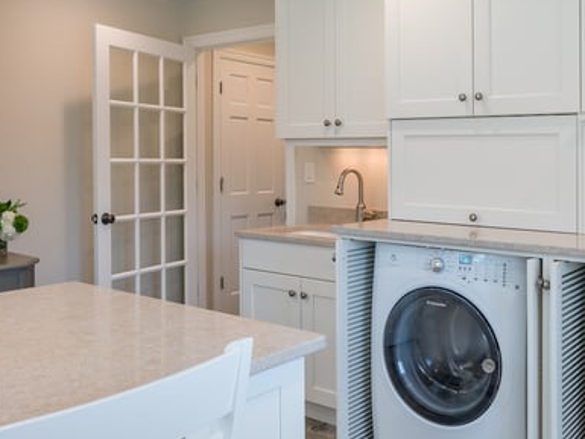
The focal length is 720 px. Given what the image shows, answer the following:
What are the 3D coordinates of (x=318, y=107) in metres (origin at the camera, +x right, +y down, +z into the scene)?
(0.15, -0.57, 3.83)

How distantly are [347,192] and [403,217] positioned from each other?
110cm

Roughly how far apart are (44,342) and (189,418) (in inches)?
28.1

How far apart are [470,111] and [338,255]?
2.63ft

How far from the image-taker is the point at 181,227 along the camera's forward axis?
4.83 metres

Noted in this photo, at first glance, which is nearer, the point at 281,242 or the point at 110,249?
the point at 281,242

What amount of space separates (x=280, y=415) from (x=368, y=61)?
8.16 feet

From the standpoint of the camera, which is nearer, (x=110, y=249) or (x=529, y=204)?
(x=529, y=204)

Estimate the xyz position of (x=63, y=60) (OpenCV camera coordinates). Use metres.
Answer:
(-1.31, -0.90, 4.52)

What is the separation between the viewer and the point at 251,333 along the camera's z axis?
1524 mm

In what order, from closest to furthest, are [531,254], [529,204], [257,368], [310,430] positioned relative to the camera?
[257,368]
[531,254]
[529,204]
[310,430]

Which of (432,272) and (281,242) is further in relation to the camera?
(281,242)

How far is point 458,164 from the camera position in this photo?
299 centimetres

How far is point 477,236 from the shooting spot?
2530mm

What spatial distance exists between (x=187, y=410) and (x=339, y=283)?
1958 millimetres

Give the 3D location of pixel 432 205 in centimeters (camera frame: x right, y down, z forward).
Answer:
(61, -5, 306)

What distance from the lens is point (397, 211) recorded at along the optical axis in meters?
3.20

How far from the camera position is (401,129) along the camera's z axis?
126 inches

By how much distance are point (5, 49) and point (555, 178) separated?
10.1ft

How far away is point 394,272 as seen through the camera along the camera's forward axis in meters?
2.71

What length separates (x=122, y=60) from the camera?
4453 millimetres

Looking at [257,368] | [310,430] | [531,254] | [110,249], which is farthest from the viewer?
[110,249]

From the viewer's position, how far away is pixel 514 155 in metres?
2.80
